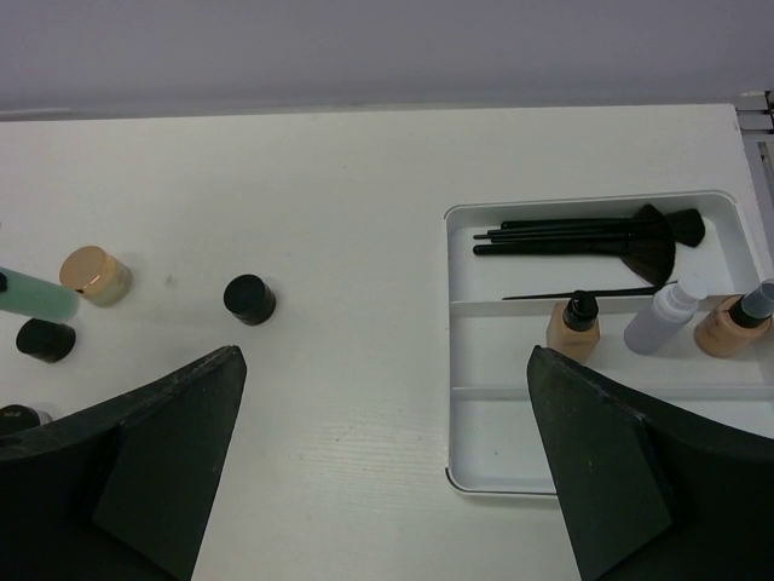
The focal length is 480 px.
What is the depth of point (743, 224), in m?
0.414
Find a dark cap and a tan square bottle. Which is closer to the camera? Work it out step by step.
Dark cap: pixel (250, 301), depth ≈ 47.5 cm
Tan square bottle: pixel (573, 326), depth ≈ 36.1 cm
Compare the depths: 36.1 < 47.5
Answer: tan square bottle
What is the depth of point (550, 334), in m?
0.404
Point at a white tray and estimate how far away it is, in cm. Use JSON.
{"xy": [496, 448], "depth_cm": 40.2}
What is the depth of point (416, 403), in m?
0.433
